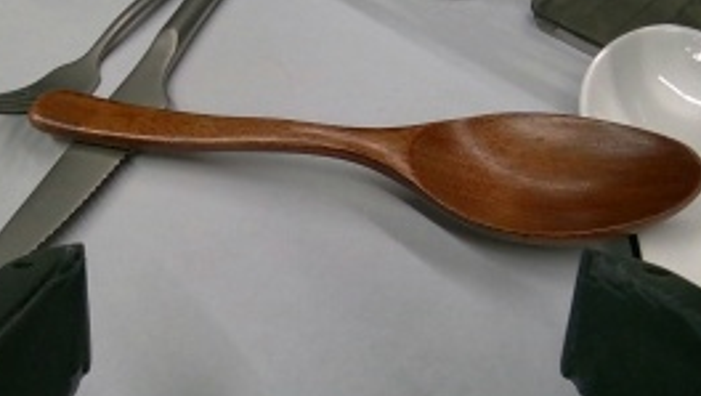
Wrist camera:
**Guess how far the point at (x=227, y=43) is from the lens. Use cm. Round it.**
I'd estimate 22 centimeters.

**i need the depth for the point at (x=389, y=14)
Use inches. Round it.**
Looks like 9 inches.

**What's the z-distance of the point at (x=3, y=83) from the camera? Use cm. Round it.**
Roughly 20 centimeters from the viewpoint.

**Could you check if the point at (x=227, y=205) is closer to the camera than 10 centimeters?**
Nope.

